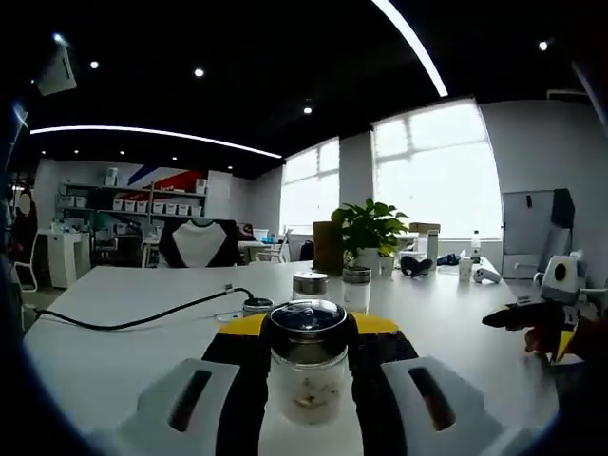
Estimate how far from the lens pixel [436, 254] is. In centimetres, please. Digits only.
95.0
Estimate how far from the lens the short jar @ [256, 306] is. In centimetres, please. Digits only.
23.7
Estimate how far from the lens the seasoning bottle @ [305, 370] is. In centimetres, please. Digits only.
8.5
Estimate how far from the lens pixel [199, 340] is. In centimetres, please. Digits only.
25.3
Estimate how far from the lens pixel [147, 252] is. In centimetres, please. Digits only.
210.7
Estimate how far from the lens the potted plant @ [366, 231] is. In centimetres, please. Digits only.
91.3
